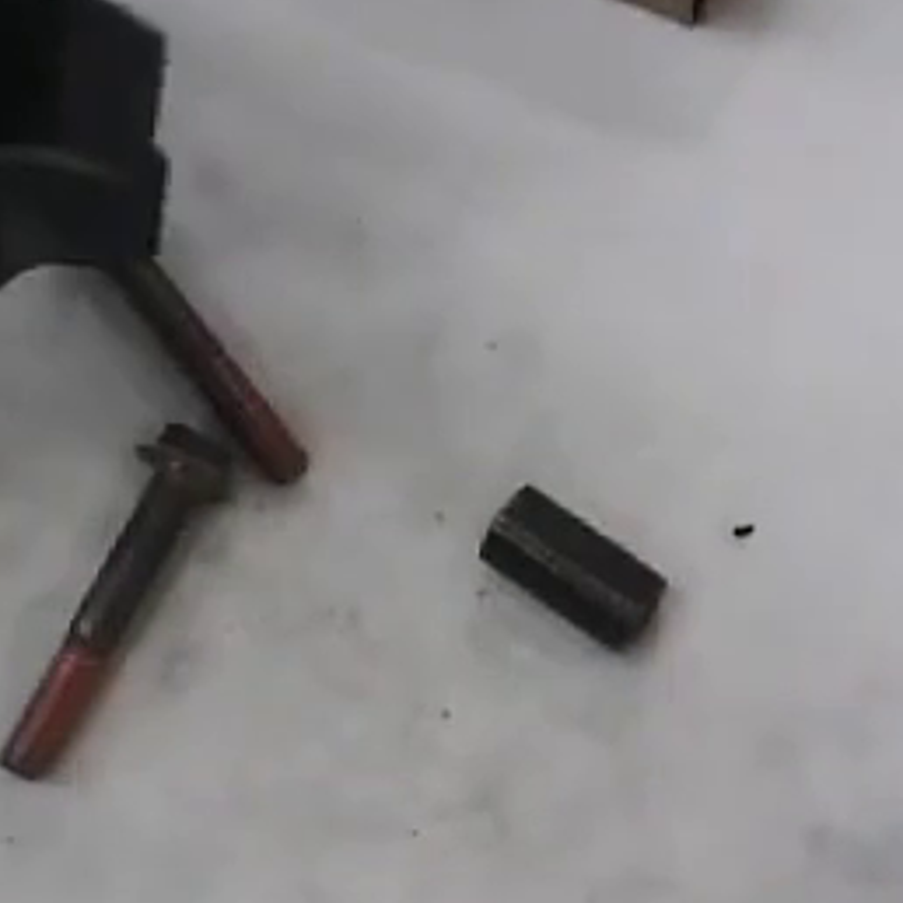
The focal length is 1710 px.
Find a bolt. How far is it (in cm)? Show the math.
Position in the image: (187, 460)
Edges: (42, 780), (200, 436)
Apparent size = √((200 - 42)² + (780 - 436)²) = 379 px
True size ≈ 7.2 cm
Depth = focal length · true size / apparent size = 1710 · 7.2 / 379 = 32.5 cm
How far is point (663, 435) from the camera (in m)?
0.34
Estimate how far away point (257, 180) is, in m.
0.36
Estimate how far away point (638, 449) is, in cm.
34.5
